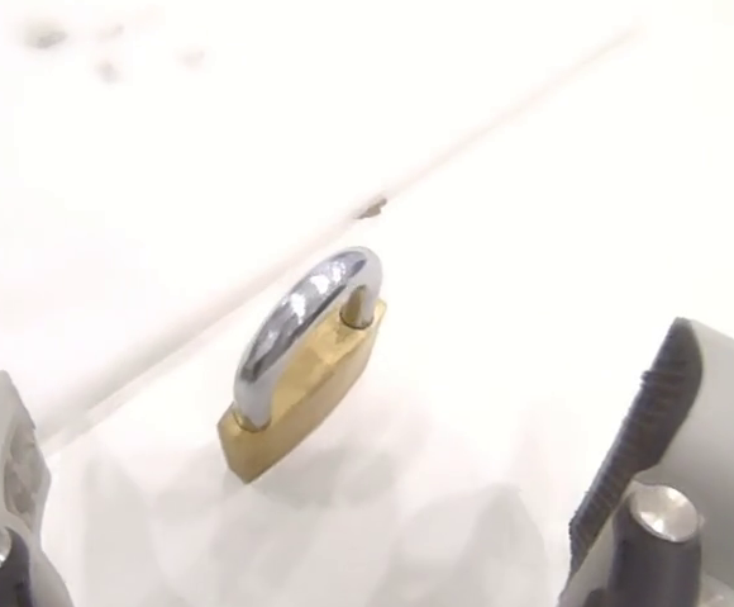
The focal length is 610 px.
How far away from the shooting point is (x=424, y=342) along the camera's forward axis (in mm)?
168

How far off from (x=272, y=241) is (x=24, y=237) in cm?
6.8

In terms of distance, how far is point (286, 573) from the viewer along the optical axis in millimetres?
135

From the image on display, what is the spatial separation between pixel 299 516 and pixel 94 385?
0.061 metres

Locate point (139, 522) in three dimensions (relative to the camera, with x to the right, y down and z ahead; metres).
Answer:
(-0.053, 0.051, 0.135)

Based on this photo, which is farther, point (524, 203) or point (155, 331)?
point (524, 203)

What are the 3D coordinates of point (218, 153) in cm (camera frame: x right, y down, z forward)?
(-4.6, -4.5, 18.7)

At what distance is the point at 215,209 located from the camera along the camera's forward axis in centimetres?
17.8

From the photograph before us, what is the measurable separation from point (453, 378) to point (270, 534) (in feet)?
0.205

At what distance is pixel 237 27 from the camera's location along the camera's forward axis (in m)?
0.213

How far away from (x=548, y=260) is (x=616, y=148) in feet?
0.180

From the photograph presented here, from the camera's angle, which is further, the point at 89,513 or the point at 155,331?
the point at 155,331

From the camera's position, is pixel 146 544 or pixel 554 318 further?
pixel 554 318

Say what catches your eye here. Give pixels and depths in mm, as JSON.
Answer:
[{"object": "lock", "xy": [304, 393], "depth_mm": 132}]

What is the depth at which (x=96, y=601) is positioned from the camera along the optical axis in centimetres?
12.6

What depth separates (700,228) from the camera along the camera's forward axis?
201mm

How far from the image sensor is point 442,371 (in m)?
0.165

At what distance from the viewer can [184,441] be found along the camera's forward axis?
0.145 m
